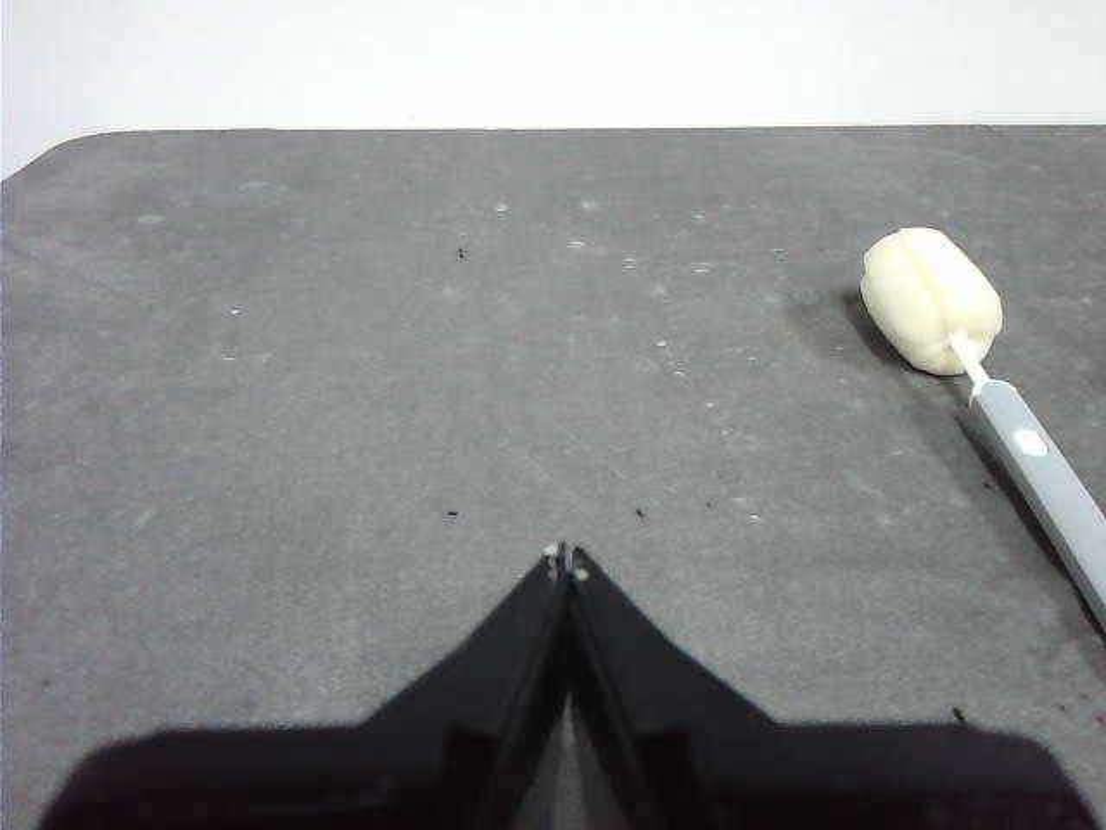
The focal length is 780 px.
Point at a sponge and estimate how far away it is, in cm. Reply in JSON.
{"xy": [927, 294], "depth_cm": 37.2}
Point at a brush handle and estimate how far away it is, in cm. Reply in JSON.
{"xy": [1039, 467], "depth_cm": 30.4}
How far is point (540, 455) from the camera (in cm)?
33.2
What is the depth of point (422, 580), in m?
0.274
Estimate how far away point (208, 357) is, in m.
0.389
